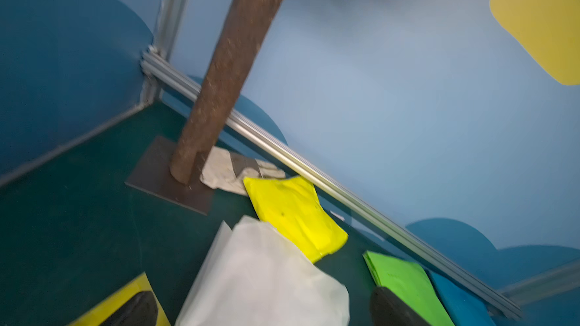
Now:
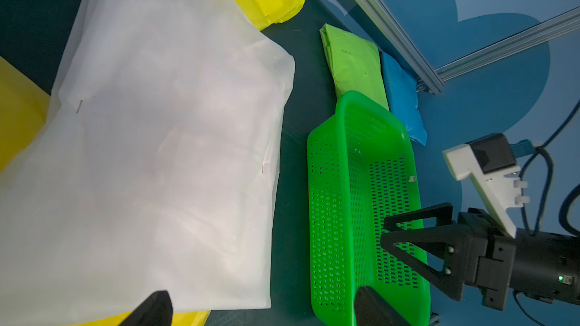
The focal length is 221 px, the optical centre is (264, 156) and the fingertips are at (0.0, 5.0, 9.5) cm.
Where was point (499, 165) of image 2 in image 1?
out of view
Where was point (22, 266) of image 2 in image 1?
out of view
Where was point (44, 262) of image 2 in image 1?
out of view
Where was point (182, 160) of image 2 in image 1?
out of view
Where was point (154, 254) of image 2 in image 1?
out of view
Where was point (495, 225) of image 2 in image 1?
out of view
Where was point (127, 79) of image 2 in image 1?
[223, 311]
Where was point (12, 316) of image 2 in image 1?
out of view
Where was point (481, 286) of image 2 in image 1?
out of view
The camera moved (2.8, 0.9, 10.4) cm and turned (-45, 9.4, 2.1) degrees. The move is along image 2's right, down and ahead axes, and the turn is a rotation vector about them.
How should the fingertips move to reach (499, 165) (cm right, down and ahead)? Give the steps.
In image 1: out of view, so can't triangulate
Depth ≈ 20.2 cm
Right of the camera ≈ 21.6 cm
Down from the camera ≈ 0.7 cm
Offset = (right, down, depth) − fingertips = (21.6, 0.7, 20.2) − (0.0, 5.0, 9.5) = (21.6, -4.3, 10.7) cm
Would closing now pinch that exact spot? no
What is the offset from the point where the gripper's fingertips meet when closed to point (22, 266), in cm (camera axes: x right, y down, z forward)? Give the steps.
In image 1: out of view, so can't triangulate
Depth ≈ 13.8 cm
Right of the camera ≈ -15.3 cm
Down from the camera ≈ 6.4 cm
Offset = (right, down, depth) − fingertips = (-15.3, 6.4, 13.8) − (0.0, 5.0, 9.5) = (-15.3, 1.4, 4.3) cm
Would closing now pinch that exact spot? no
